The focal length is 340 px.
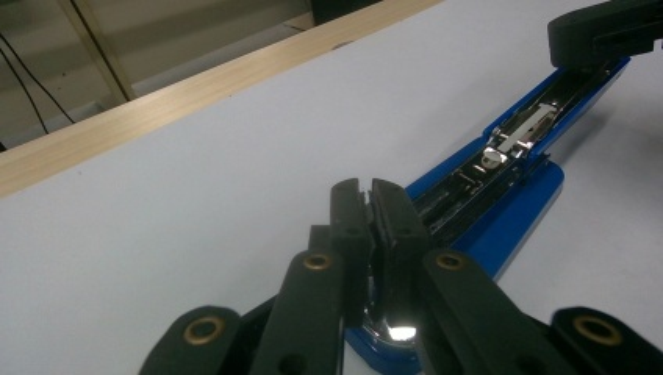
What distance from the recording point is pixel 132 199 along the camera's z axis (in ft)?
0.611

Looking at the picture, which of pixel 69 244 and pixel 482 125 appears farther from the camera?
pixel 482 125

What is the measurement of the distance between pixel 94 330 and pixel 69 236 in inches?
2.39

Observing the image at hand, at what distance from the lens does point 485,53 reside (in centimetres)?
27.9

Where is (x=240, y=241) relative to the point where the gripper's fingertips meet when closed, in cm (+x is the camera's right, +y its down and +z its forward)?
(-5.3, 1.8, 4.8)

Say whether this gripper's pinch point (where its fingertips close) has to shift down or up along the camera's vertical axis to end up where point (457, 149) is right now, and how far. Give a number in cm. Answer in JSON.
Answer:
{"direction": "up", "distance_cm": 3.0}

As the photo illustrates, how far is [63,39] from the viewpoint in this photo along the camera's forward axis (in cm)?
100.7

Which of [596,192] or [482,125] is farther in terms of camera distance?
[482,125]

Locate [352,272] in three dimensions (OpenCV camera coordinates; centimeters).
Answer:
(0.5, 2.0, 8.1)

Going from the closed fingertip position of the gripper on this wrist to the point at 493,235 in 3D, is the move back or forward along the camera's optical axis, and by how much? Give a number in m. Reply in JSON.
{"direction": "forward", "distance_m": 0.029}

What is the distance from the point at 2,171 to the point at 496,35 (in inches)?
16.16

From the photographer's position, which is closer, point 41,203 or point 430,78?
point 41,203

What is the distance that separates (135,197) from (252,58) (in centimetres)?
21.7

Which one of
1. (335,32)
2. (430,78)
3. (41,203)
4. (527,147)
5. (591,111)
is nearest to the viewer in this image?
(527,147)

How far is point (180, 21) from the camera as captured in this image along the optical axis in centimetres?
120.8

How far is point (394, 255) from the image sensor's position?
0.252 ft

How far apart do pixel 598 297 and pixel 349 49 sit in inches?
9.95

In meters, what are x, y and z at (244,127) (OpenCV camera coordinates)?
(-0.058, -0.041, 0.227)

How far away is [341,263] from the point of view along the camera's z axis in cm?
7.1

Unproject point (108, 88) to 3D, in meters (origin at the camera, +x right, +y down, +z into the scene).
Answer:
(-0.762, -0.341, 1.150)

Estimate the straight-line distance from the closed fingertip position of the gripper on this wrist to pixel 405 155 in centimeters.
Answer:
9.4

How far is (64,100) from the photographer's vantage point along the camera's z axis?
1071 millimetres

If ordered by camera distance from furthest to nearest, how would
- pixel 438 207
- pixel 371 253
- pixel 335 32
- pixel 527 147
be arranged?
1. pixel 335 32
2. pixel 527 147
3. pixel 438 207
4. pixel 371 253

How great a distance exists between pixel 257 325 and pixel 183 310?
0.091 metres

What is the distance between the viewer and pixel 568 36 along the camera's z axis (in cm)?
16.2

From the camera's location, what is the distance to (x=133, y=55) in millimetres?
1160
